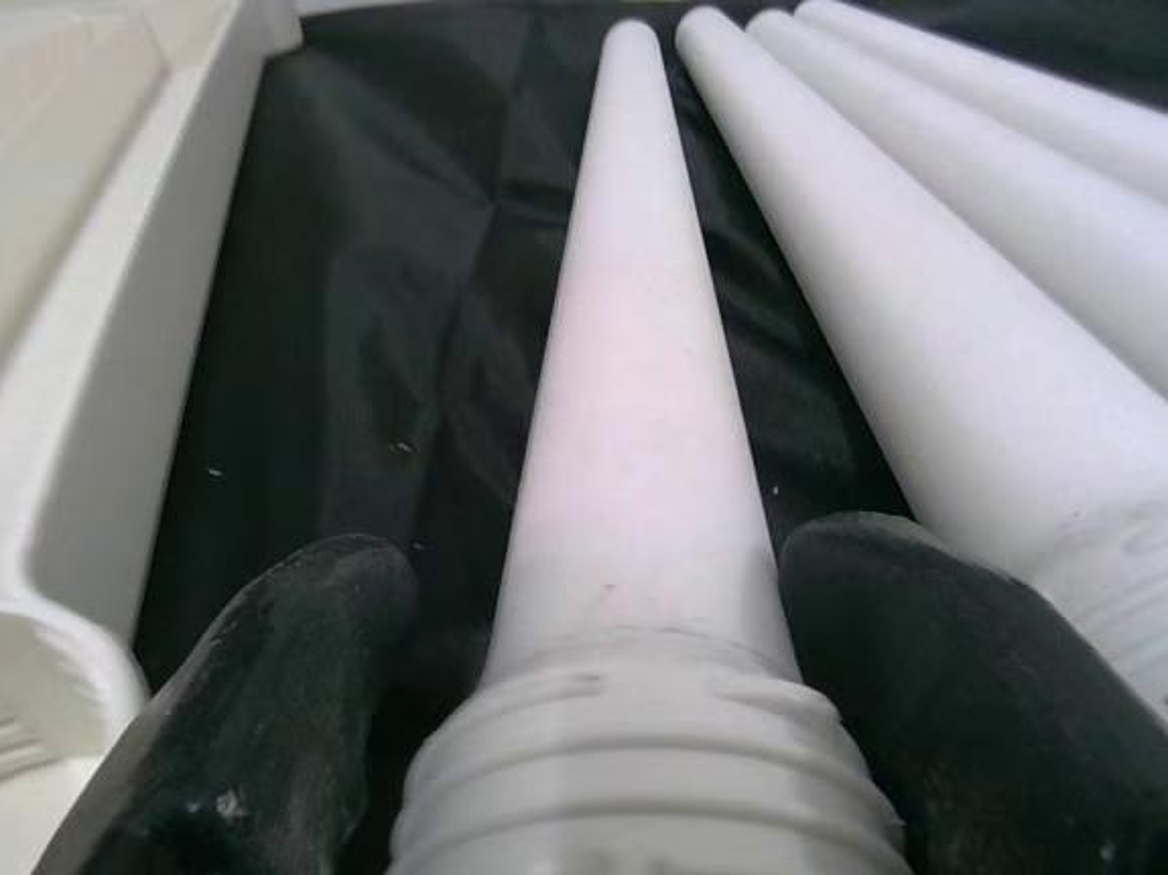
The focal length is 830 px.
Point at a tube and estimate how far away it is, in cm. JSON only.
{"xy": [1032, 451], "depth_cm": 10.7}
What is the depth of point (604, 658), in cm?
7.9
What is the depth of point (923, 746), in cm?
6.7
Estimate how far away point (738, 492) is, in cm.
10.7
